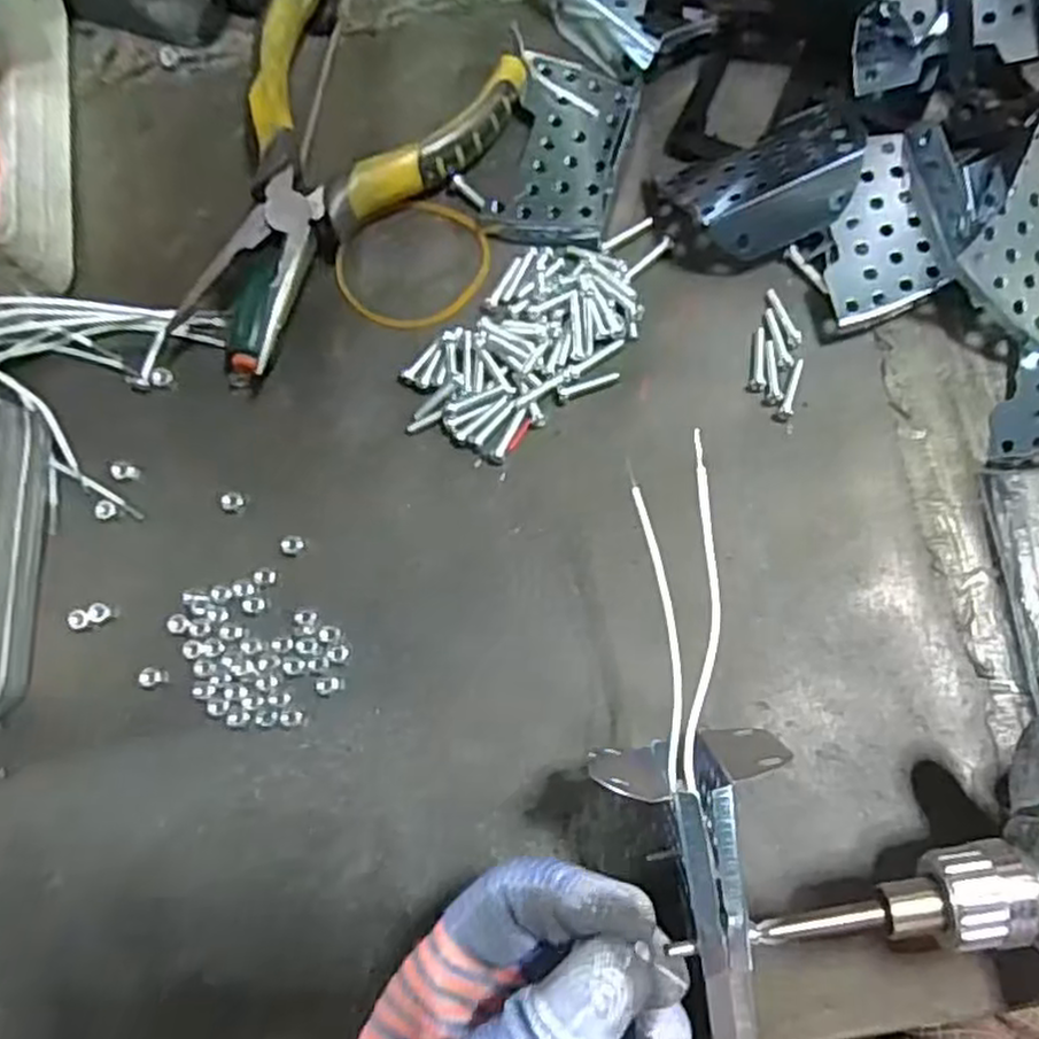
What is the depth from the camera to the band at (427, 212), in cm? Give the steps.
Edge pixels: (333, 267), (492, 267)
Actual span parallel to the image plane ≈ 5.9 cm
Apparent span = 492 - 333 = 159 px
Focal length ≈ 810 px
Depth = focal length * actual span / apparent span = 810 * 5.9 / 159 = 30.1 cm
